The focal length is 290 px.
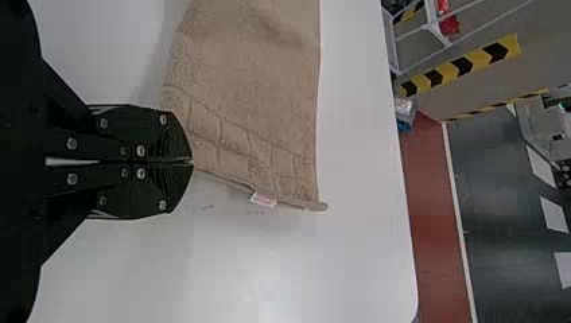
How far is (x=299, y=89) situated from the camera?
33.6 centimetres

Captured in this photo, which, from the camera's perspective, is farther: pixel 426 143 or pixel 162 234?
pixel 426 143

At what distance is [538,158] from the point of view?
5.785 metres

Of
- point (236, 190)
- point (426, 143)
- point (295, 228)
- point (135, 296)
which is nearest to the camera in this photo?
point (135, 296)

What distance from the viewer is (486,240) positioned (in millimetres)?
2932

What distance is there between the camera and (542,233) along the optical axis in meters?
4.551

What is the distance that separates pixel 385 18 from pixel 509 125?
3.824 metres

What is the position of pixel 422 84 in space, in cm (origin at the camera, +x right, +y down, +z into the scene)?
(97.9, -56.4, 215.2)

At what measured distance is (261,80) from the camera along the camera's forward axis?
0.299 meters

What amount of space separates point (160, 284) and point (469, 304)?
2895mm

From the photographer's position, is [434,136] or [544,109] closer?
[434,136]

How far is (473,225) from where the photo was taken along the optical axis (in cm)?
278.0

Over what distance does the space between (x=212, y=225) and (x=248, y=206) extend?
0.127ft

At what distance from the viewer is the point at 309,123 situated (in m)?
0.334

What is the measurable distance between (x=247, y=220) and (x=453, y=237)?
8.820 feet

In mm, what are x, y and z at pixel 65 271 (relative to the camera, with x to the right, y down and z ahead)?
(-133, 66, 172)

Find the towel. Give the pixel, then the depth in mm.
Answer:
[249, 86], 286 mm

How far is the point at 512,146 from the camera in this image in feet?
15.077
